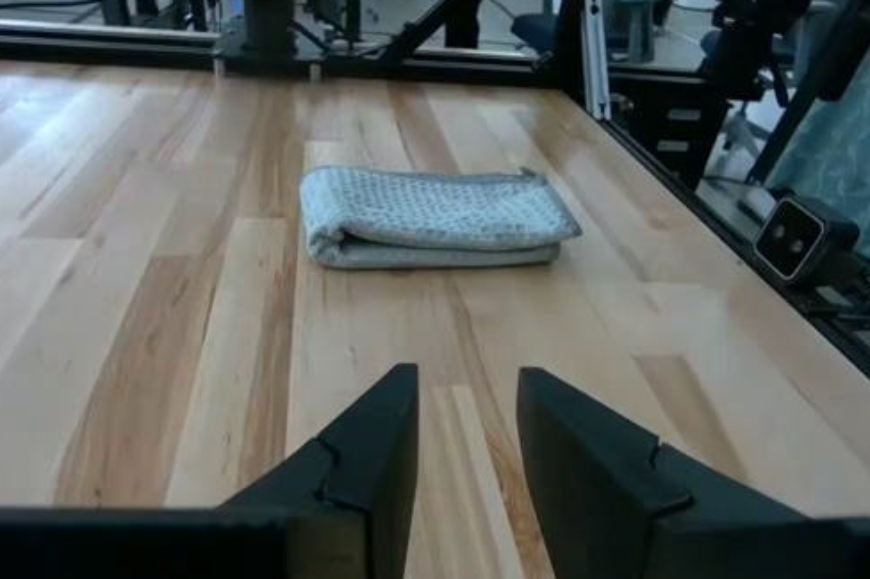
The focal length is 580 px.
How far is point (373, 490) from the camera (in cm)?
6.2
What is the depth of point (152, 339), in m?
0.300
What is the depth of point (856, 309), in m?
0.396
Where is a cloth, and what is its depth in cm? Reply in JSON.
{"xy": [389, 221], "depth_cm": 39.4}
